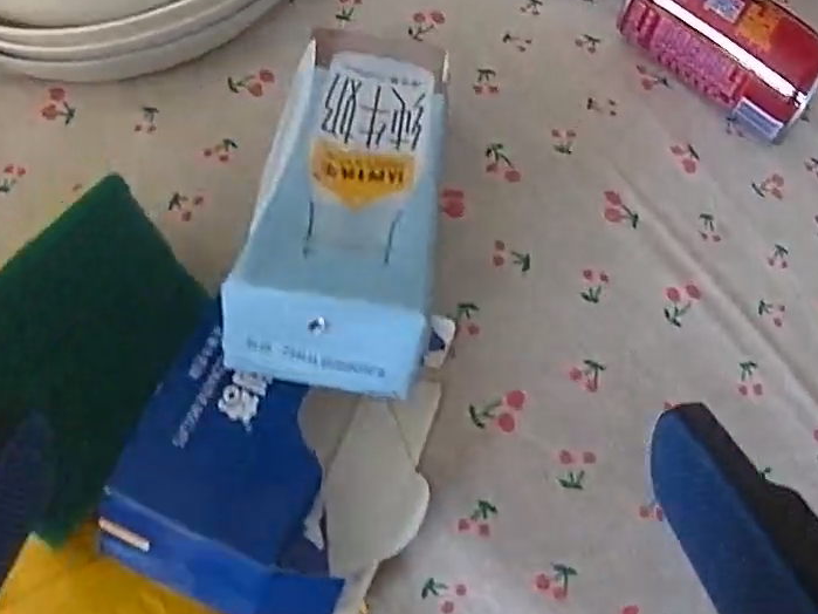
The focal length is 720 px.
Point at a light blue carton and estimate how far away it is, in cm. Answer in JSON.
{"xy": [325, 293], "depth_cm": 15.6}
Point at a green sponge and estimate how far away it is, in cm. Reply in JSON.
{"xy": [78, 325], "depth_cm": 16.7}
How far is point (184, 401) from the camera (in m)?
0.176
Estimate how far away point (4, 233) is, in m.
0.235
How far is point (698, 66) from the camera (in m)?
0.257
